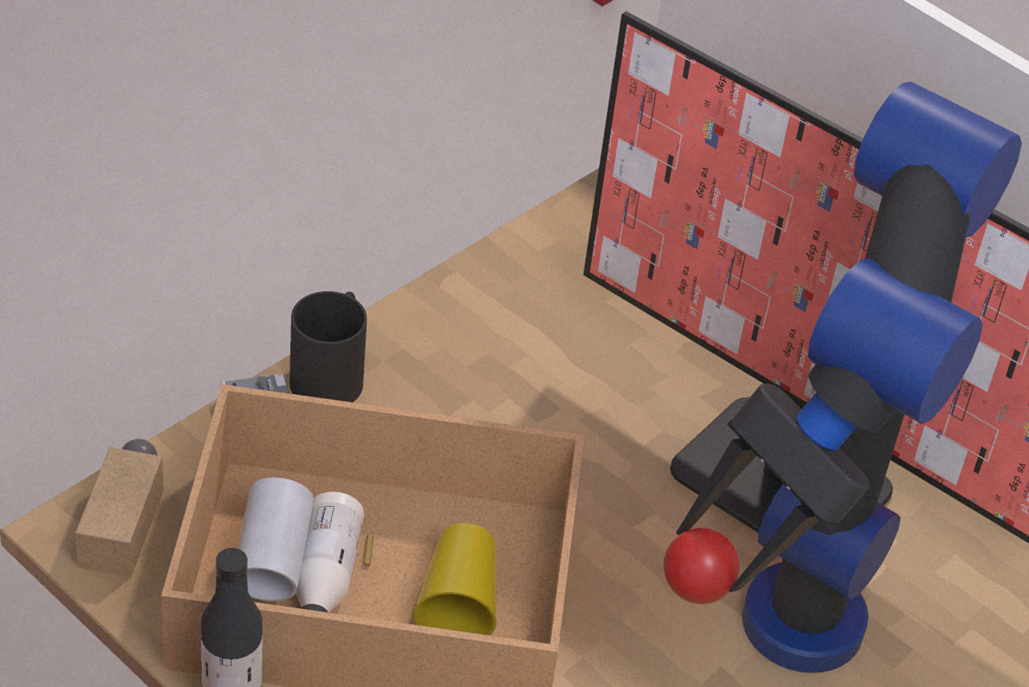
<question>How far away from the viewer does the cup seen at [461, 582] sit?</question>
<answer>around 7.7 ft</answer>
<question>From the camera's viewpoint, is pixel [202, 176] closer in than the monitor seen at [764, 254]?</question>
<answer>no</answer>
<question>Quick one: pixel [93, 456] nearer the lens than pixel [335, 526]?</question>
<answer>no</answer>
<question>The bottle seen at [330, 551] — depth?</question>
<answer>around 7.9 ft</answer>
